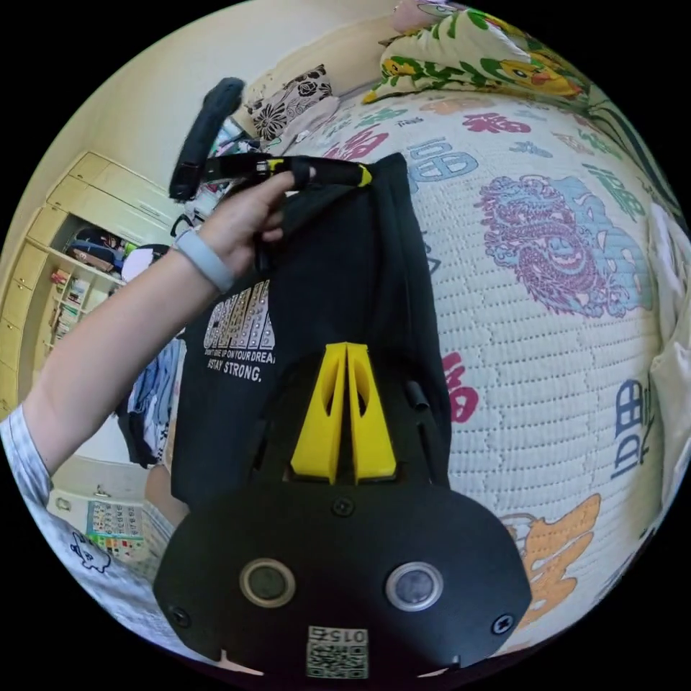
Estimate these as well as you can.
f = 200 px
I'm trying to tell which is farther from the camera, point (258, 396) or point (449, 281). point (258, 396)
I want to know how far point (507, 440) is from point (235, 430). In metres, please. 0.310 m
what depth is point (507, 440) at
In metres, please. 0.100 m
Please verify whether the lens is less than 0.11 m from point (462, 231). nope
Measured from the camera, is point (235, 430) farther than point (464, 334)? yep
